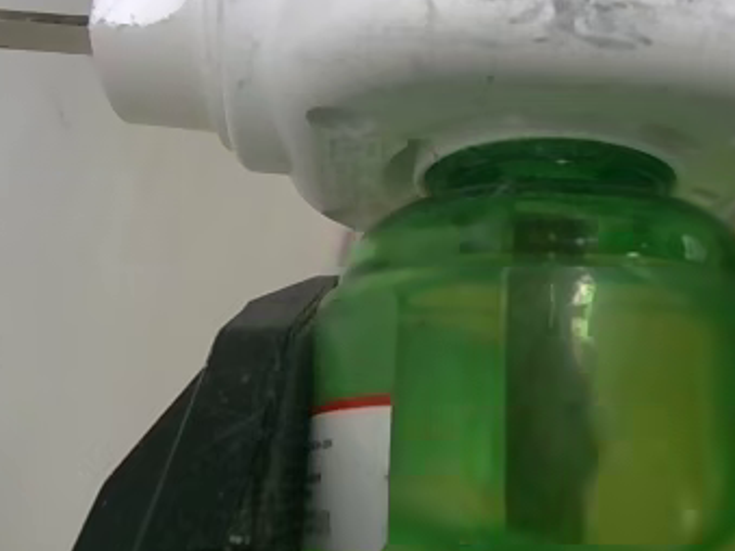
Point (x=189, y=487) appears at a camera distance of 6.6cm.
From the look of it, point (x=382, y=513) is 6.6cm from the camera.
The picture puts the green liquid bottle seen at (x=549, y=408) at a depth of 6.2cm.
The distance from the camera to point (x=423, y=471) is 6.5cm.
